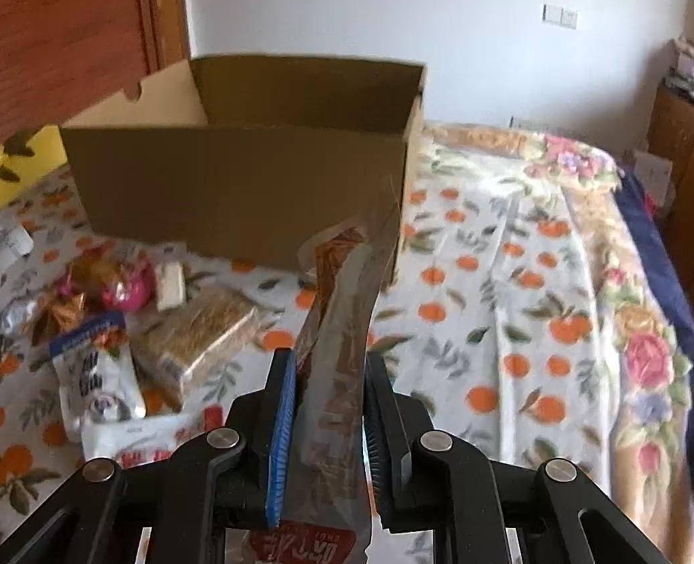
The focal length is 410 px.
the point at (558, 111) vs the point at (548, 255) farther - the point at (558, 111)
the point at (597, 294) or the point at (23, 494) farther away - the point at (597, 294)
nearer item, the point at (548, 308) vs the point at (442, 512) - the point at (442, 512)
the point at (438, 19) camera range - 162.7 cm
